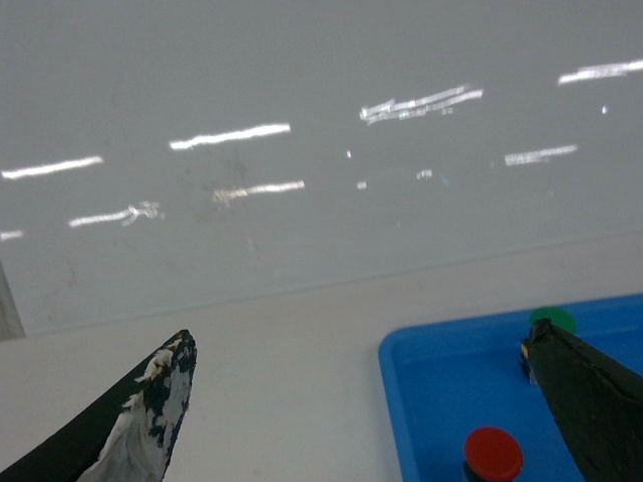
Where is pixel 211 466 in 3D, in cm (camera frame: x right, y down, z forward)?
(-10.3, 21.2, 37.8)

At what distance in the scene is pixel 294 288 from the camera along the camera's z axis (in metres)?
0.579

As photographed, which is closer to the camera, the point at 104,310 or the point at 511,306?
the point at 511,306

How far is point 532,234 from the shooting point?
0.574 m

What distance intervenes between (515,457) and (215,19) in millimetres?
552

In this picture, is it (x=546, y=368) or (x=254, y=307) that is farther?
(x=254, y=307)

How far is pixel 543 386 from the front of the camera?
0.307 ft

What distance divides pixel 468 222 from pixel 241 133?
0.333 meters

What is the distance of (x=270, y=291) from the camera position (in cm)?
58.0

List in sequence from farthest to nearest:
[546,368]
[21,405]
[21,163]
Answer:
[21,163]
[21,405]
[546,368]

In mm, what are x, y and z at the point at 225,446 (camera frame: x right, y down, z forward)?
(-93, 200, 392)

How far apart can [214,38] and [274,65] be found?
0.079 metres

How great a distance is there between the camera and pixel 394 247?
572 millimetres

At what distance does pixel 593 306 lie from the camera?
425 millimetres

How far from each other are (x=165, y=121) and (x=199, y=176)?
0.269ft

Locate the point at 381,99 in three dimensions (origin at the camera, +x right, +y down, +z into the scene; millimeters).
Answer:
(78, -186, 537)

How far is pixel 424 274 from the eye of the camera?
561mm

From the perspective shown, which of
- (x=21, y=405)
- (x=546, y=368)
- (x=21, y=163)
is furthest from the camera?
(x=21, y=163)

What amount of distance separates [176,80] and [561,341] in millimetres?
550

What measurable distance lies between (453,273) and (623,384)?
19.65 inches

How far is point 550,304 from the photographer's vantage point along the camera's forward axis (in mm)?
475

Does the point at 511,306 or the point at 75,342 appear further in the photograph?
the point at 75,342

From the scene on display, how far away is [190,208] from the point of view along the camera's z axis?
56.0 cm
